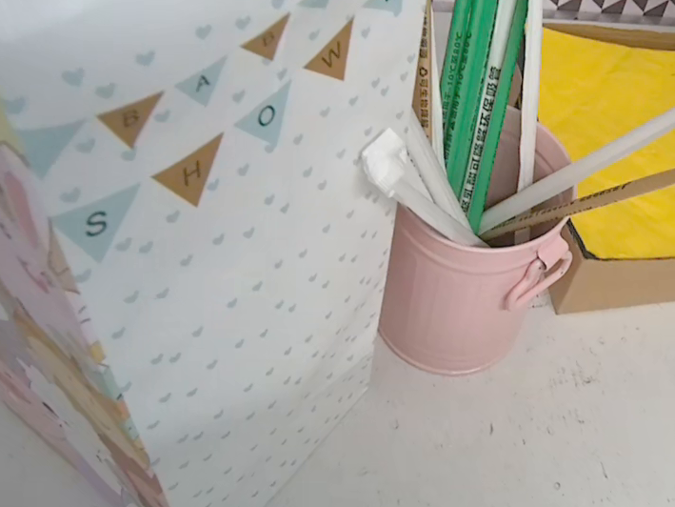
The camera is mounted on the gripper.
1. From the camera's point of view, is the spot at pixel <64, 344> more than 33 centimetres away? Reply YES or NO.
NO
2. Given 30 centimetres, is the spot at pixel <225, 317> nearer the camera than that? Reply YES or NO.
YES
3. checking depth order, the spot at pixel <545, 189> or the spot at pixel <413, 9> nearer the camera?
the spot at pixel <413, 9>
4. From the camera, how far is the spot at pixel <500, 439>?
34.9 centimetres
